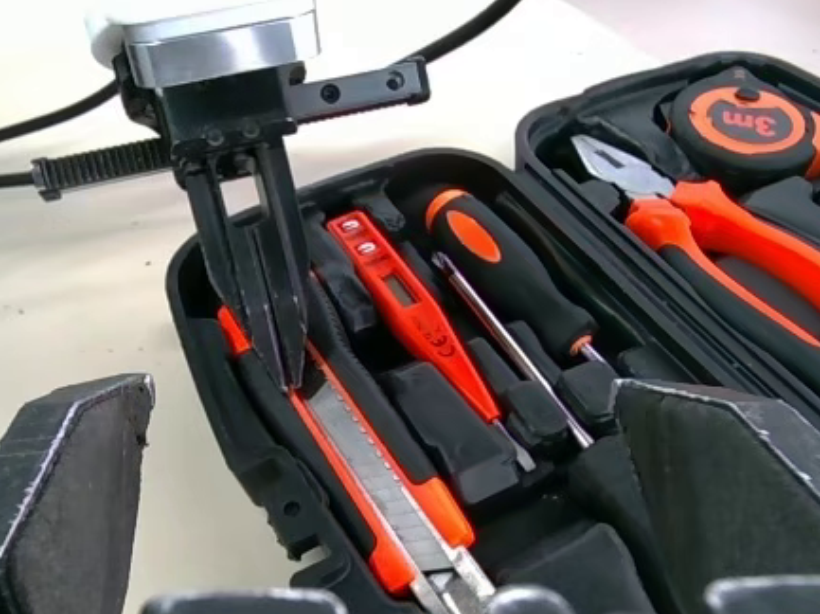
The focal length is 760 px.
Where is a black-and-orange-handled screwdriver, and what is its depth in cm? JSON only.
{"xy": [470, 234], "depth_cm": 27.7}
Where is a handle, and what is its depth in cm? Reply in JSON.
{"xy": [656, 220], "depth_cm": 27.1}
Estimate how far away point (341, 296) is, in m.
0.262
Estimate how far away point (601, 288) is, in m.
0.258
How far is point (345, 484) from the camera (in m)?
0.216
